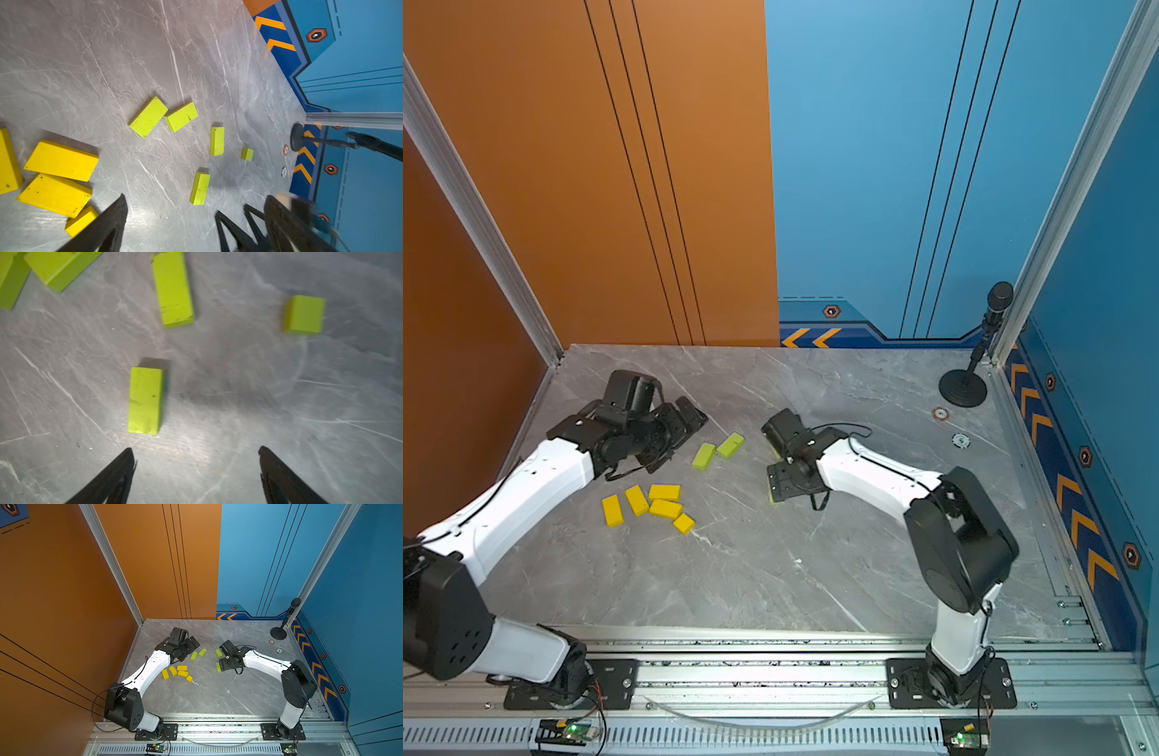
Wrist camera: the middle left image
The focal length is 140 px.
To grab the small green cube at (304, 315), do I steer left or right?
right
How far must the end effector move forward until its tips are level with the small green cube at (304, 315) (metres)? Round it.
approx. 0.08 m
